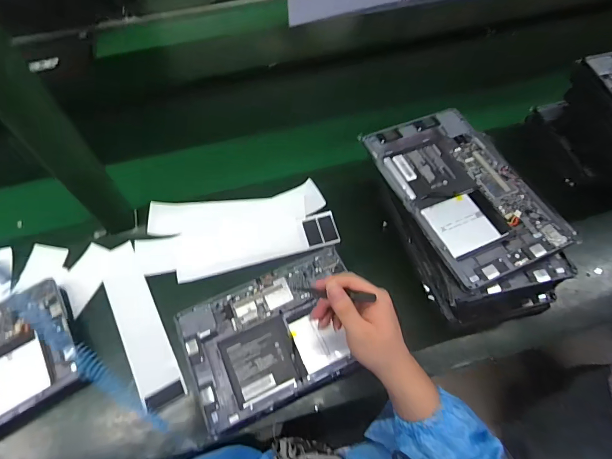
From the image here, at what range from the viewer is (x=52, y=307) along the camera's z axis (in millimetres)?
517

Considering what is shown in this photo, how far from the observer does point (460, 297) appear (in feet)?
1.38

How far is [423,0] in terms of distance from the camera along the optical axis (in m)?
0.78

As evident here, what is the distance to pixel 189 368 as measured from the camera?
0.47 meters

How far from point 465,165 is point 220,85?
0.61 meters

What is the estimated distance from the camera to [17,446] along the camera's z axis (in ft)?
1.49

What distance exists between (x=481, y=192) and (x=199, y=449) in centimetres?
49.3

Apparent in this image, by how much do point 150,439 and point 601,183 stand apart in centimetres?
76.6

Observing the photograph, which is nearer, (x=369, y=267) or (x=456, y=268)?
(x=456, y=268)

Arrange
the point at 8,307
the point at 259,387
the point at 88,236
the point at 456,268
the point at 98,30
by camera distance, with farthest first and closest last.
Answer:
the point at 98,30
the point at 88,236
the point at 8,307
the point at 259,387
the point at 456,268

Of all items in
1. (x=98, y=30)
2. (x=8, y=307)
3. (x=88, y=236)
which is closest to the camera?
(x=8, y=307)

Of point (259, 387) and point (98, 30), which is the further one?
point (98, 30)

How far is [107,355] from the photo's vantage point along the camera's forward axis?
50.9cm

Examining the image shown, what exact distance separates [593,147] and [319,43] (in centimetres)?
107.1

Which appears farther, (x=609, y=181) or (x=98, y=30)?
(x=98, y=30)

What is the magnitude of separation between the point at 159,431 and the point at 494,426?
948 mm

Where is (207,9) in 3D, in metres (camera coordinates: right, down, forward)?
(-0.282, -0.631, 1.023)

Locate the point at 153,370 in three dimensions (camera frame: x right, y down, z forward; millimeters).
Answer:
(-214, 198, 501)

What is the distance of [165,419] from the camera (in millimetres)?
467

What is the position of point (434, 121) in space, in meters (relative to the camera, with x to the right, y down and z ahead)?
(0.196, -0.164, 0.542)

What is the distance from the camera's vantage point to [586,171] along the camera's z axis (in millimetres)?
582

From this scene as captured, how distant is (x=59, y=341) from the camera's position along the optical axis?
0.50 metres

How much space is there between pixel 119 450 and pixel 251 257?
0.31 m
